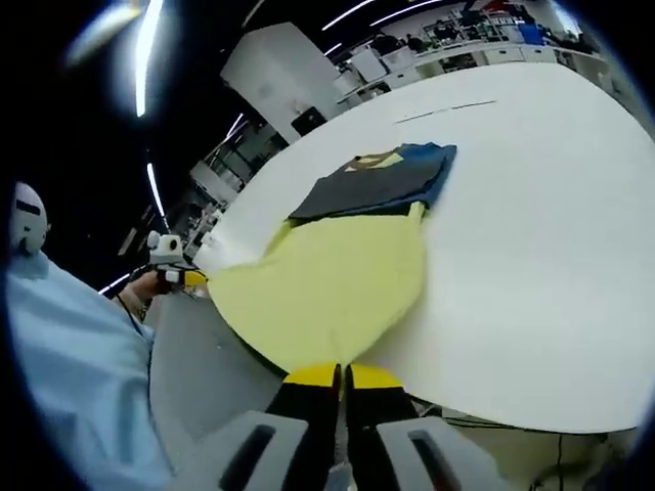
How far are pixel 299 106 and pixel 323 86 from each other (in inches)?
18.12

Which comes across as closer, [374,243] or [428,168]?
[374,243]

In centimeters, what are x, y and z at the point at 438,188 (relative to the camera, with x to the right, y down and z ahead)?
(12.9, -9.5, 24.9)

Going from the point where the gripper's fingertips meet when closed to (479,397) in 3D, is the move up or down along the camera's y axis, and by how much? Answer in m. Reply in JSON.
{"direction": "down", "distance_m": 0.041}

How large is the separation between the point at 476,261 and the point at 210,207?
6064mm

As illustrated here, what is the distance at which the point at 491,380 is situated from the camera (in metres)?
0.108

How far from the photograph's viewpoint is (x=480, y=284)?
0.512 ft

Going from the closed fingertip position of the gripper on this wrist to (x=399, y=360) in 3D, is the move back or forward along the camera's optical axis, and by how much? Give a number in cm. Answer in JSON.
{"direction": "forward", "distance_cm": 3.7}

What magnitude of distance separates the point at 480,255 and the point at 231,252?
701 millimetres

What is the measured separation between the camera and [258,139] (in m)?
4.444

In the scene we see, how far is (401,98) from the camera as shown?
64.5 cm

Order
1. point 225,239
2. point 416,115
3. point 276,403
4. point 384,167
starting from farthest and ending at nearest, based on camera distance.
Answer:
point 225,239 > point 416,115 > point 384,167 > point 276,403

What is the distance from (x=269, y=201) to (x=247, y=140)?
16.849 ft

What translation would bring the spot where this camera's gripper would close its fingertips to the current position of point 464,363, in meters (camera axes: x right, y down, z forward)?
(0.083, 0.021, 0.002)

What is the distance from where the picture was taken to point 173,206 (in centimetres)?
435.6

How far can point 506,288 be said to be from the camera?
0.453 feet

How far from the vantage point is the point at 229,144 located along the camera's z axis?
14.803 ft

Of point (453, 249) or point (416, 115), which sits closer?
point (453, 249)

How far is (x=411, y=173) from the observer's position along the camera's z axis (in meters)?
0.287

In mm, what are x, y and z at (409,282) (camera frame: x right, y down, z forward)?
(64, 19, 188)

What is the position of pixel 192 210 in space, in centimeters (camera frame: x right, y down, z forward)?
(-390.4, -138.3, 469.4)

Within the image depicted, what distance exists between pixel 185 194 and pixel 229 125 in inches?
85.51

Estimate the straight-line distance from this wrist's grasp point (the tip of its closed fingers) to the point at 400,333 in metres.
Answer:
0.068

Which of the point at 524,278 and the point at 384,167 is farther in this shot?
the point at 384,167

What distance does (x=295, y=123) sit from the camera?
2.379 meters

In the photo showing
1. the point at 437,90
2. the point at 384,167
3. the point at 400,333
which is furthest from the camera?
the point at 437,90

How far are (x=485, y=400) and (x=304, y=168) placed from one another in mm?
785
